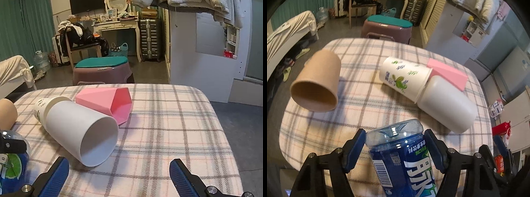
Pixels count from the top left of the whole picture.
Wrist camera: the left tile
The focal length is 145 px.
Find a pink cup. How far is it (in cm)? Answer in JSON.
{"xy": [110, 103], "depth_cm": 22.0}
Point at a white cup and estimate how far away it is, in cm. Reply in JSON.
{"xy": [82, 136], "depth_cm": 15.4}
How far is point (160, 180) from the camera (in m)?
0.166
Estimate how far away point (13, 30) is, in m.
2.220
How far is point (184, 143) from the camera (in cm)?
20.6
